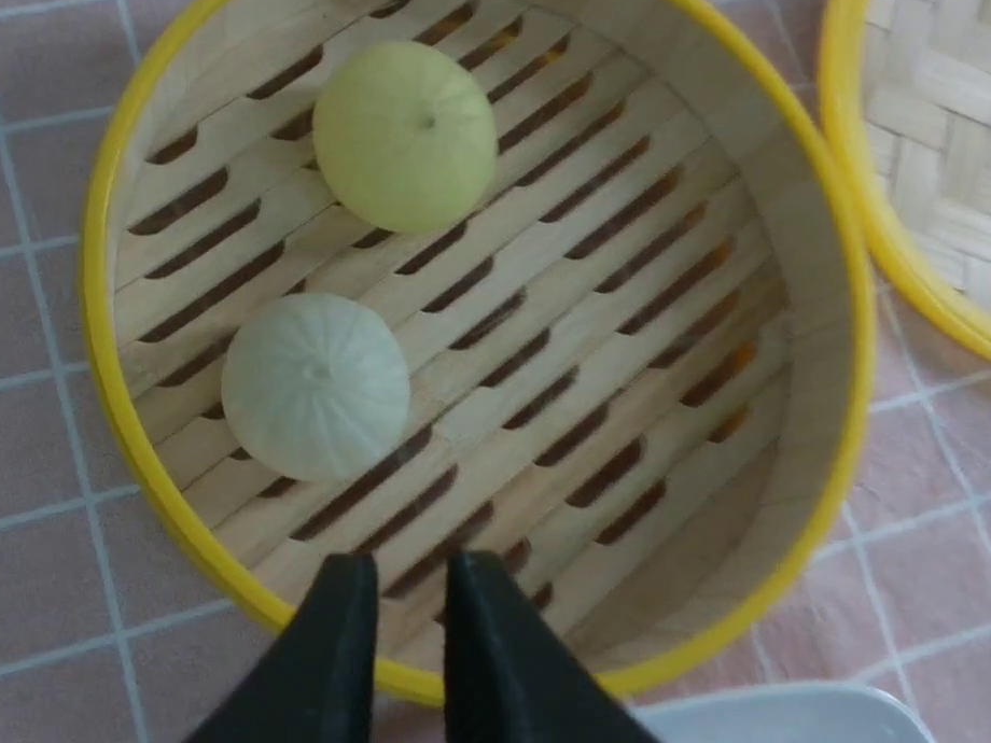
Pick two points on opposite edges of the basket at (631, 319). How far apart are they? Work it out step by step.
Physical size ≈ 21.4 cm
Edges: (86, 335), (871, 335)
Size in pixels = 871 - 86 = 785 px
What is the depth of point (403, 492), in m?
0.281
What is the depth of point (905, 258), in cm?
33.9
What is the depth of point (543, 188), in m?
0.310
